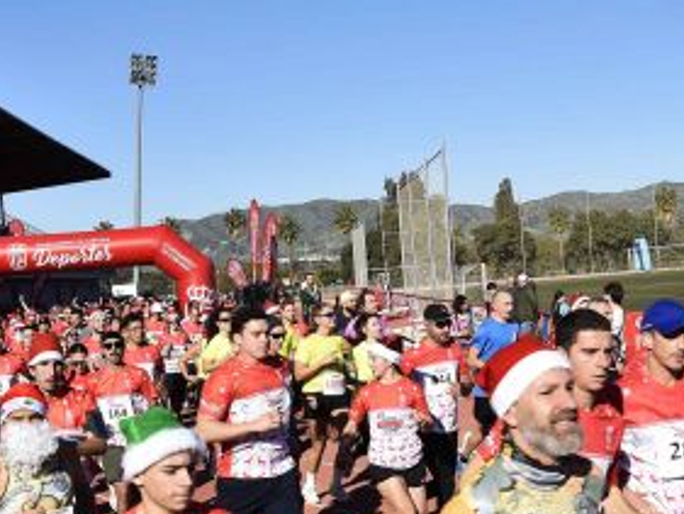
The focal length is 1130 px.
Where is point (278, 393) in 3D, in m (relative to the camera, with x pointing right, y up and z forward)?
(-0.40, -0.89, 7.49)

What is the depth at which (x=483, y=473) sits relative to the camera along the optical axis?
11.2 ft

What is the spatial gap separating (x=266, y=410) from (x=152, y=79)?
196 feet

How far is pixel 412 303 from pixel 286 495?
667 inches

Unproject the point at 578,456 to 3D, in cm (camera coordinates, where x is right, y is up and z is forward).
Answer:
(73, -62, 344)

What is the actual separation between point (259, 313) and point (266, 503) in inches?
48.1

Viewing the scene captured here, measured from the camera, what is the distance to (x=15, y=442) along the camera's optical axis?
19.6 feet

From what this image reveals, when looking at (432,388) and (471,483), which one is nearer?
(471,483)

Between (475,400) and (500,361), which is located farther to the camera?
(475,400)

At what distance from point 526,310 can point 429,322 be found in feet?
19.4

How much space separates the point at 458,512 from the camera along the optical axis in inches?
130

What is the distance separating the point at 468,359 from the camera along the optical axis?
12.1 meters

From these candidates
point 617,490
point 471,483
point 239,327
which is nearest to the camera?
point 471,483

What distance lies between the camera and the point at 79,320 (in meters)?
29.3

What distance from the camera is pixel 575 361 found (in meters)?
4.63

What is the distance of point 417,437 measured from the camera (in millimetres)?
8995

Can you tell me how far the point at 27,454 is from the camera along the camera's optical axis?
5979mm

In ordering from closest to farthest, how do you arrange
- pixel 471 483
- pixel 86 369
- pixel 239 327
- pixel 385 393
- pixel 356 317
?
pixel 471 483 → pixel 239 327 → pixel 385 393 → pixel 86 369 → pixel 356 317

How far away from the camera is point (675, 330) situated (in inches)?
197

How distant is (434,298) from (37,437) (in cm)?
1516

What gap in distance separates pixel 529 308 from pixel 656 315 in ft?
36.3

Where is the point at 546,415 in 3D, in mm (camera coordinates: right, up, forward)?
(609, -473, 3314)

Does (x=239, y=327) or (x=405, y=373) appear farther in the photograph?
(x=405, y=373)
